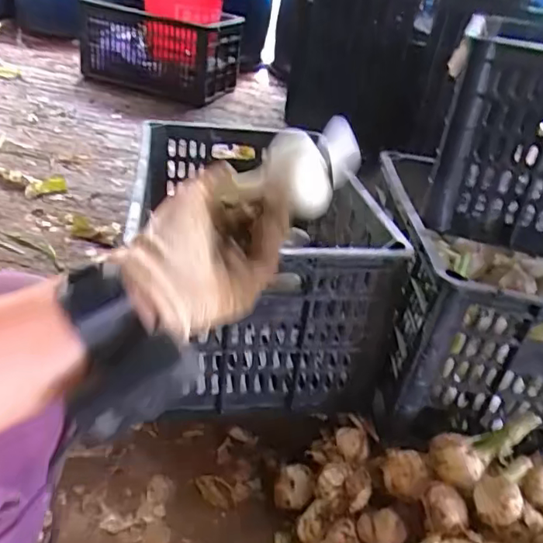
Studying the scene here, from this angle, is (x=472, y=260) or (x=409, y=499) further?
(x=472, y=260)

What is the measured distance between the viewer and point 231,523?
0.663 metres

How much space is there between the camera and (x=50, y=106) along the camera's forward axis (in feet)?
4.284

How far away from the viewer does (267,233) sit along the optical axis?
0.372 meters

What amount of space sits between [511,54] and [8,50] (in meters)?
1.440

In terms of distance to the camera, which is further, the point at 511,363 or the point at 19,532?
the point at 511,363

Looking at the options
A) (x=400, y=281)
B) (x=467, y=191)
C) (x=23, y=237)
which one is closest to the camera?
(x=400, y=281)

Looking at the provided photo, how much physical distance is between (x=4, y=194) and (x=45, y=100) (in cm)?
43.7

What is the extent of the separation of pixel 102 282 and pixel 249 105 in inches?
54.87

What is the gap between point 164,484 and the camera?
69.0cm

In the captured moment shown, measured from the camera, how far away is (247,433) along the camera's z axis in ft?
2.497

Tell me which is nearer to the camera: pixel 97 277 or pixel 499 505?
pixel 97 277

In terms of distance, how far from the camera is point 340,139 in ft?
1.179

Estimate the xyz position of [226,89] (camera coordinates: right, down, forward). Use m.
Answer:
(-0.132, -0.537, 1.640)

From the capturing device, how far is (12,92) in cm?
128.2

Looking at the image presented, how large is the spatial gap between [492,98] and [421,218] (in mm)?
154

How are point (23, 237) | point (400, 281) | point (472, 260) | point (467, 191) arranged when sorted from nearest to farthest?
point (400, 281), point (467, 191), point (472, 260), point (23, 237)

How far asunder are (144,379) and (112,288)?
0.057 meters

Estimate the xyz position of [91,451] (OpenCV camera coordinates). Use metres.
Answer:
(-0.229, 0.230, 0.707)

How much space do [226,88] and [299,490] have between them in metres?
1.284

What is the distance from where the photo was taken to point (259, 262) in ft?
1.257

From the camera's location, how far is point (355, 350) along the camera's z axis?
63.1 centimetres

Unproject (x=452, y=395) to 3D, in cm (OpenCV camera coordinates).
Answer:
(20.1, 13.8, 61.7)
